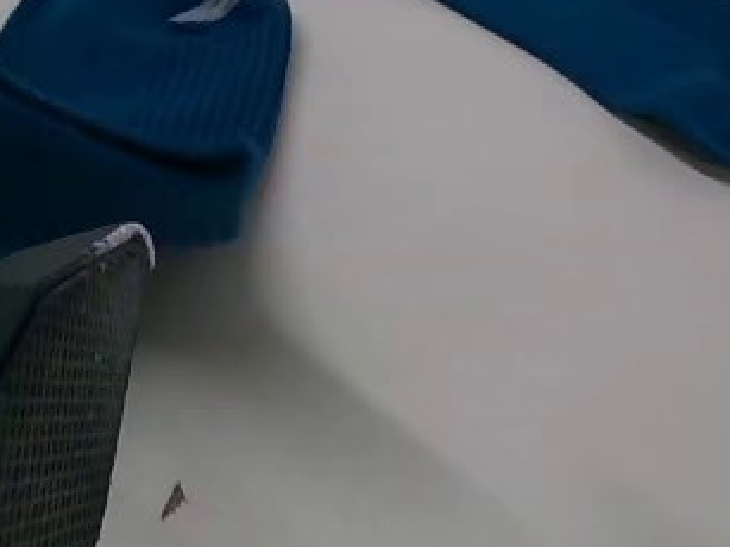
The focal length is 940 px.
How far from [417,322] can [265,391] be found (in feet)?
0.122

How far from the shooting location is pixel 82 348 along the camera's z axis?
85 mm

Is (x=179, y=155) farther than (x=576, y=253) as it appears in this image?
No

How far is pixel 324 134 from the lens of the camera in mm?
249

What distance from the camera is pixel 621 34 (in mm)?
292

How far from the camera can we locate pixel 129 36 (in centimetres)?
26.5

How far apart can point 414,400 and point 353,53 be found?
12.1cm

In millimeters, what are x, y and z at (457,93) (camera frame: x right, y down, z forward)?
(27, -52, 268)

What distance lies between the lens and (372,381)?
0.199m

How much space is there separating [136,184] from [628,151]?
0.481 feet

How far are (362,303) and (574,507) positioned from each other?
0.062m

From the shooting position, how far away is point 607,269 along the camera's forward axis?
0.226 meters

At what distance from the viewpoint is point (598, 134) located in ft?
0.862

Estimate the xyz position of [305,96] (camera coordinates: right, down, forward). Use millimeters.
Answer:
(-17, -50, 259)

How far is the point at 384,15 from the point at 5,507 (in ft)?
0.806

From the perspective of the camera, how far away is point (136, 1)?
0.901 feet

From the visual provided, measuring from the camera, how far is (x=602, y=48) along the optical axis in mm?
287

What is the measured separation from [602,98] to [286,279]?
0.116m

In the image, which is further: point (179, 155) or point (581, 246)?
point (581, 246)

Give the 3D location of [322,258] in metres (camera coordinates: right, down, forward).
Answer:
(-0.010, -0.004, 0.220)
